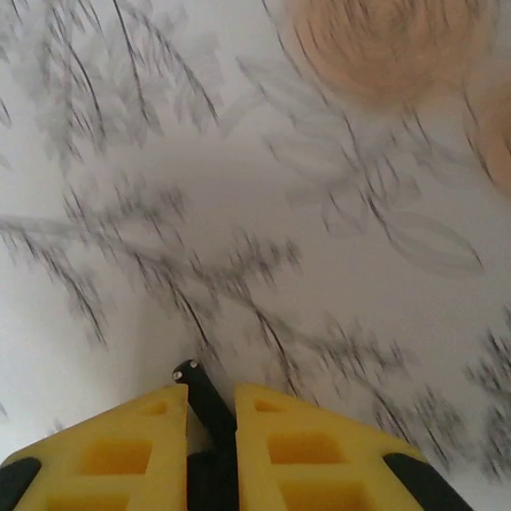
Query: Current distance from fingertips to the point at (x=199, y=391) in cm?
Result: about 0.4 centimetres
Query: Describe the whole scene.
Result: Two yellow gripper fingers with black parts reach in from the bottom edge, with a slim black object between them. Behind them is a pale surface printed with grey branches, leaves and soft orange round shapes. The view is slightly blurry.
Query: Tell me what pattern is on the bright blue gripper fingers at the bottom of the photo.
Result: The gripper fingers are yellow rather than blue, and they have recessed or cut-out openings instead of a printed pattern.
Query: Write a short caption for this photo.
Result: Yellow gripper over a botanical-print surface
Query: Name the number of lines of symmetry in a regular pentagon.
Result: A regular pentagon has five lines of symmetry.
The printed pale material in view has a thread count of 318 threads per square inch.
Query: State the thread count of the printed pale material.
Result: 318 threads per square inch
